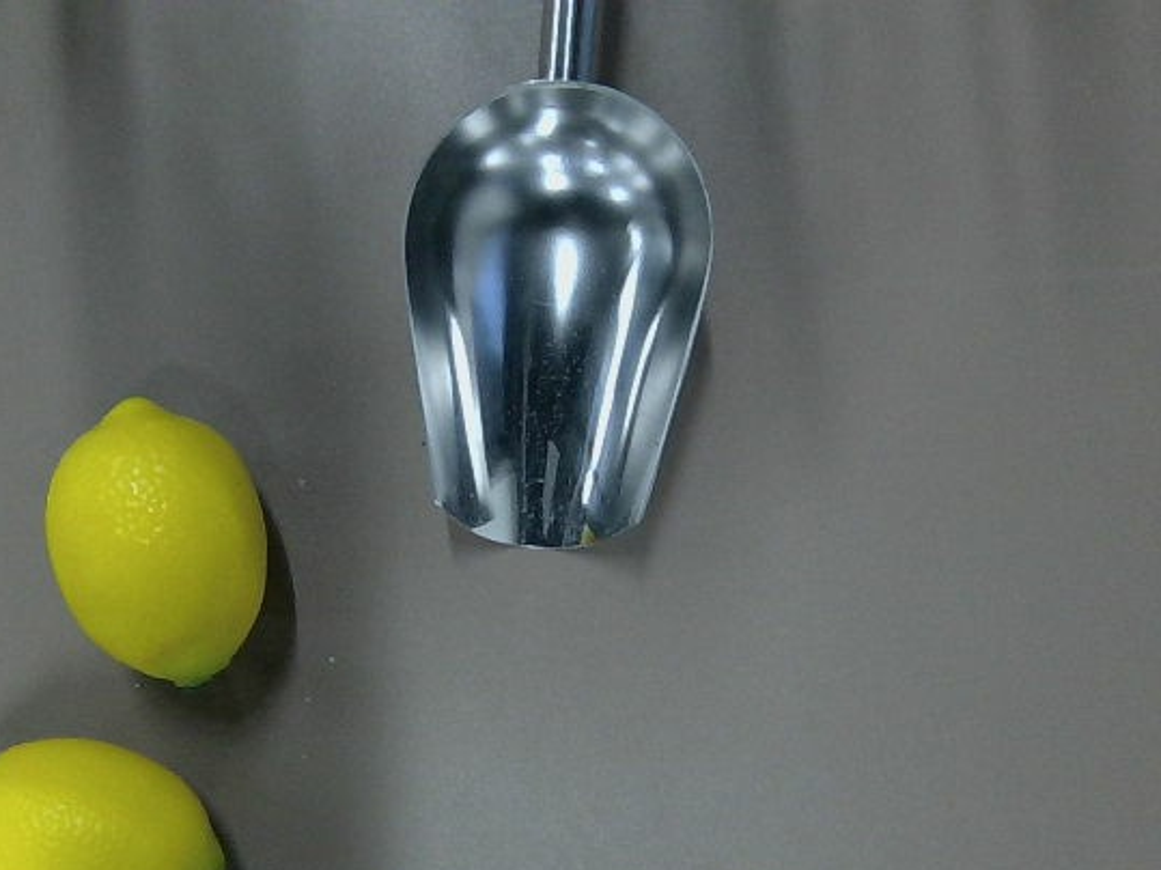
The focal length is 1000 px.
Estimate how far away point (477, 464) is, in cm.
33.9
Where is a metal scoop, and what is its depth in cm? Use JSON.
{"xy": [558, 214], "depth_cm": 31.6}
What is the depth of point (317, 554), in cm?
36.0
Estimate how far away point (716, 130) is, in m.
0.352
